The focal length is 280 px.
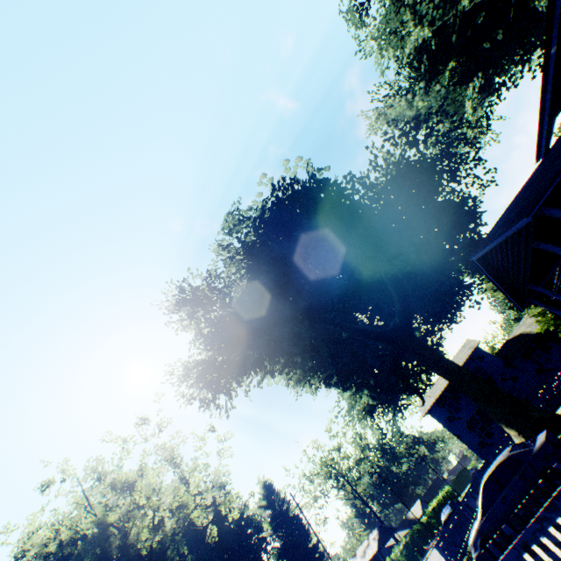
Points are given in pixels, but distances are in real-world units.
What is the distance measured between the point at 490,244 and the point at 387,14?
30.7 metres

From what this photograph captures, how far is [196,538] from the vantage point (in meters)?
43.8

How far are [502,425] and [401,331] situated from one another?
8.25 meters

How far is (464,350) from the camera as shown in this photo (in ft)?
119

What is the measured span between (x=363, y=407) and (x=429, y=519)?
4598cm

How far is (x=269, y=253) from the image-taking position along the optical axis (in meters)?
21.4

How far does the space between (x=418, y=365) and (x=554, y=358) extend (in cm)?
1525

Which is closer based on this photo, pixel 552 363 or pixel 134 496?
pixel 134 496

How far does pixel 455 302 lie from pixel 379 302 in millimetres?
5457

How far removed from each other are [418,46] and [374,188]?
20.8 meters

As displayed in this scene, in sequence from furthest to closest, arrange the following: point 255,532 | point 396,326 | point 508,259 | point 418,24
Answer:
point 255,532 > point 418,24 > point 396,326 > point 508,259

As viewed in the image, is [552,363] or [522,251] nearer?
[522,251]

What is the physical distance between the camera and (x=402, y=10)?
27656 millimetres

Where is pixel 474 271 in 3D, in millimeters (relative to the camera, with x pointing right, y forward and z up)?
(15066, 21766, 714)

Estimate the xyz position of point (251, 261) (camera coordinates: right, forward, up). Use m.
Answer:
(-2.21, 21.11, 1.42)

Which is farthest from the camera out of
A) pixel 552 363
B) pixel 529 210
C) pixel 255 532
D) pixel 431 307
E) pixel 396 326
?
pixel 255 532

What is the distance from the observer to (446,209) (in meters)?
20.8

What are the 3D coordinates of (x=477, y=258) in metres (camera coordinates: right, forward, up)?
(9.41, 13.41, 1.07)

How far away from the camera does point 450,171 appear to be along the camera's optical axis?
62.7 feet

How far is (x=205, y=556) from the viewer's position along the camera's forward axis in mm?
40250

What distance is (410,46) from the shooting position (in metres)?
28.6

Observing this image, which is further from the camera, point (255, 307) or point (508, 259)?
point (255, 307)

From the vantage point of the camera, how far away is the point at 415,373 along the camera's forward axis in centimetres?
2702
